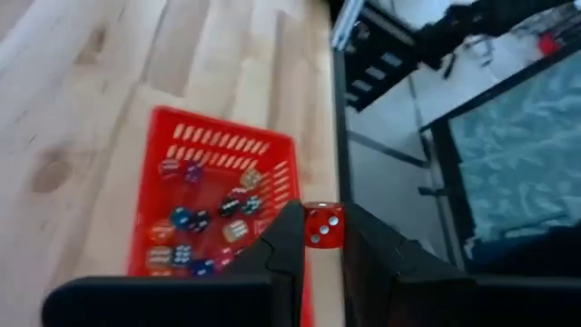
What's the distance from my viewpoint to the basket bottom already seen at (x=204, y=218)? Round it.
23 centimeters

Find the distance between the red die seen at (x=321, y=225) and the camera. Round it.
10 centimeters

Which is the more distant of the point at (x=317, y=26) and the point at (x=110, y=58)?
the point at (x=317, y=26)

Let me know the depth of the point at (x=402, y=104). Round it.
235 centimeters

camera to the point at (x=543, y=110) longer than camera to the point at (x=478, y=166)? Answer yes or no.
no

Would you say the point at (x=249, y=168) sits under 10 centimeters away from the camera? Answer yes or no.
no

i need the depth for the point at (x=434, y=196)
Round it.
202 centimeters

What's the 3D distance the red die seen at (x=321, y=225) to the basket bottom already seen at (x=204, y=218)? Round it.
15 centimeters

